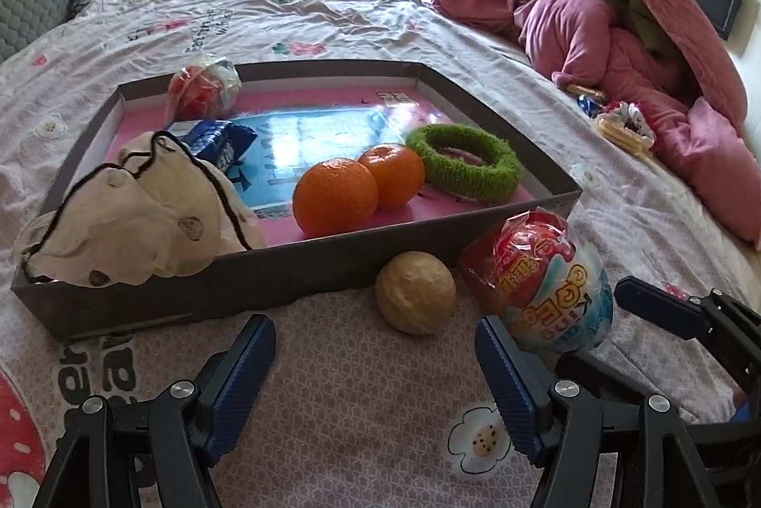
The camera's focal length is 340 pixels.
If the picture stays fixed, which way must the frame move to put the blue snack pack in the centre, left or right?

left

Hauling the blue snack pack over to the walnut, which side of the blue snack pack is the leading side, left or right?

right

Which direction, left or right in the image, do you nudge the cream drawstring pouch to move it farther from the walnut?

left

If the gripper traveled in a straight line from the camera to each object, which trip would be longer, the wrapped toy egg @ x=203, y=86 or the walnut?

the wrapped toy egg

